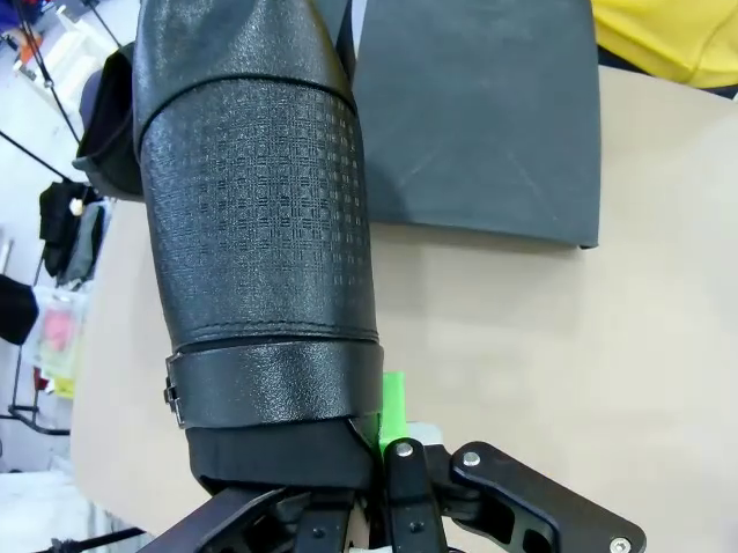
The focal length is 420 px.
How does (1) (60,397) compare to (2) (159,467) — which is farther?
(1) (60,397)

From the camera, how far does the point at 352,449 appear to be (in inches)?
3.95

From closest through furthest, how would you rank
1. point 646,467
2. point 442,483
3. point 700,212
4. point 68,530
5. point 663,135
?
point 442,483 < point 646,467 < point 700,212 < point 663,135 < point 68,530

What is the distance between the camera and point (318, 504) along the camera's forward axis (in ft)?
0.292

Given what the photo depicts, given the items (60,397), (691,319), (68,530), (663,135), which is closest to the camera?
(691,319)

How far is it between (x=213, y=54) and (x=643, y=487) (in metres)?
0.428

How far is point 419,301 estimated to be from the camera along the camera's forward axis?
371mm

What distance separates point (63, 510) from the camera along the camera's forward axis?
108.0cm

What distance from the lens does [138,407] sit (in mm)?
395

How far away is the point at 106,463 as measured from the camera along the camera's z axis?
0.386 metres

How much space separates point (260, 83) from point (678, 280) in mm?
400

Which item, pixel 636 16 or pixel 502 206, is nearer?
pixel 502 206

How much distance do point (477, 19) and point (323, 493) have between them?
1.238ft

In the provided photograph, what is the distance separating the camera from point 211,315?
3.97 inches

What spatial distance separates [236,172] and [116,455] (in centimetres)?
44.3

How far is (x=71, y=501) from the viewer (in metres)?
1.134

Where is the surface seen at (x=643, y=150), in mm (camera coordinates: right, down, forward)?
(291, -134, 365)

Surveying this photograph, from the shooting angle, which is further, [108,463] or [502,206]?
[108,463]

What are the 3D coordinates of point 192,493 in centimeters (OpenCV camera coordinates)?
(-17.9, 21.9, 36.0)

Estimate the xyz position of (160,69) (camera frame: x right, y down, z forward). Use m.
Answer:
(-0.062, -0.062, 0.105)

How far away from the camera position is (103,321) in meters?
0.432

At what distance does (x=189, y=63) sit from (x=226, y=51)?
0.46 inches

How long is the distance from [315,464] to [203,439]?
0.103 ft
